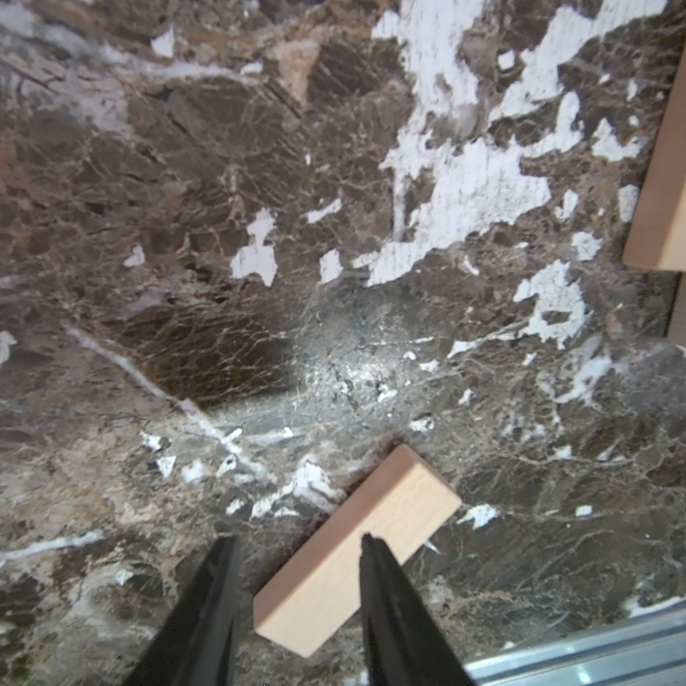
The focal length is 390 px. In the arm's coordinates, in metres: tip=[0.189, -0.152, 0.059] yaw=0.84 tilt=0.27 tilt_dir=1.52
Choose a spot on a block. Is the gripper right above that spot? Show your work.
Block: at (402, 503)
Where the gripper would land: (274, 447)
Offset right in the picture ≈ 0.045 m
Offset up in the picture ≈ -0.019 m
Picture right, in the arm's axes = (cos(yaw), sin(yaw)) = (cos(0.84), sin(0.84)) = (0.667, 0.745)
Picture up, in the arm's axes = (-sin(yaw), cos(yaw)) = (-0.745, 0.667)
Move = offset right · picture right + offset up · picture up = 0.045 · (0.667, 0.745) + (-0.019) · (-0.745, 0.667) = (0.044, 0.021) m
Goal = tip + move = (0.189, -0.152) + (0.044, 0.021) = (0.233, -0.131) m
Length of the move = √(0.044² + 0.021²) = 0.049 m
Lined up (within 0.02 m)? 0.049 ≥ 0.02, so no
